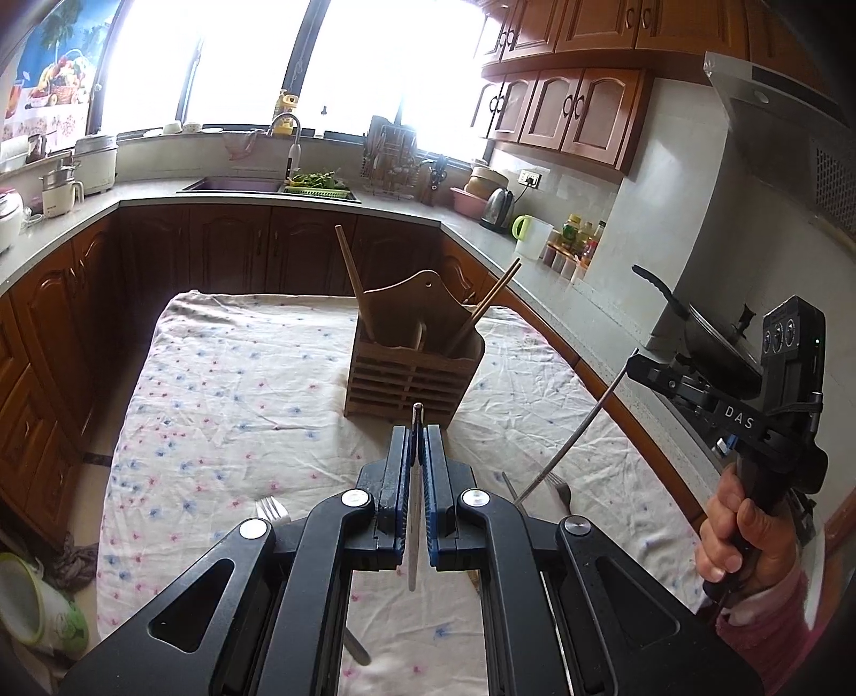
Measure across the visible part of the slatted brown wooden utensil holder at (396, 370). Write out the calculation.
Real size ≈ 14.7 cm
Edge pixels: (355, 339), (482, 356)
Apparent size = √((482 - 355)² + (356 - 339)²) = 128 px
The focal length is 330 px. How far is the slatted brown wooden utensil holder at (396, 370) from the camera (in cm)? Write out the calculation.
Distance from the camera = focal length × real size / apparent size = 330 × 14.7 / 128 = 37.9 cm
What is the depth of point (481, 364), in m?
0.594
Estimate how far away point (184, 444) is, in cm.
29.9
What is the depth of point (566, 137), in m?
0.968
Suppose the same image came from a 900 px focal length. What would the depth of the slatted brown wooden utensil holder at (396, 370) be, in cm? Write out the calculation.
Distance from the camera = focal length × real size / apparent size = 900 × 14.7 / 128 = 103.4 cm
